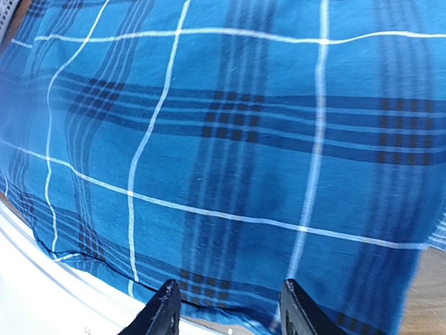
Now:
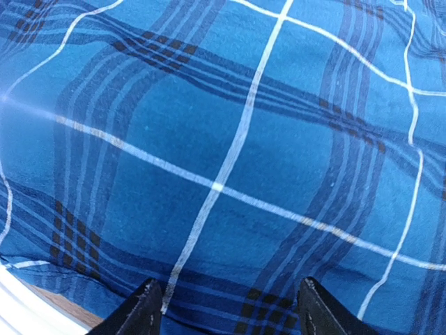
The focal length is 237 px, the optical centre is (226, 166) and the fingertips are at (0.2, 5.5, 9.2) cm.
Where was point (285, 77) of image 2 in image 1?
[186, 83]
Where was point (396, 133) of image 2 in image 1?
[301, 98]
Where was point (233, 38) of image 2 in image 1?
[147, 66]
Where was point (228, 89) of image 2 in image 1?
[140, 116]
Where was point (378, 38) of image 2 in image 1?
[272, 5]
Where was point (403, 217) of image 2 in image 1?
[297, 191]
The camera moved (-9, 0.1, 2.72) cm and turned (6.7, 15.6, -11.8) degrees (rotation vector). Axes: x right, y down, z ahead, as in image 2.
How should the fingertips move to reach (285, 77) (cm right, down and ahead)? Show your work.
Same point in image 1: (186, 83)
Lens distortion: small
Without the rotation = (186, 83) rotated by (-6.7, -15.6, 11.8) degrees = (134, 95)
Parallax in x = 134 - 285 = -151 px
Pixels from centre = 134 - 226 = -92 px
Depth = (focal length × move right - pixels from centre × move ahead) / parallax = (237 × (-9) - (-92) × 2.72) / (-151) = (-2133 - (-250.24)) / (-151) = -1882.76 / (-151) = 12.5 cm
Right of the camera ≈ 3.3 cm
Down from the camera ≈ -5.0 cm
Offset = (right, down, depth) - fingertips = (3.3, -5.0, 12.5) - (0.2, 5.5, 9.2) = (3.1, -10.5, 3.3) cm
Would the fingertips close on that exact spot? no
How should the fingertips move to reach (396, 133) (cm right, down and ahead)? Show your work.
Same point in image 1: (301, 98)
Lens distortion: too large to triangulate
Depth by eye ≈ 11.3 cm
Right of the camera ≈ 9.9 cm
Down from the camera ≈ -1.9 cm
Offset = (right, down, depth) - fingertips = (9.9, -1.9, 11.3) - (0.2, 5.5, 9.2) = (9.7, -7.4, 2.1) cm
Would the fingertips close on that exact spot? no
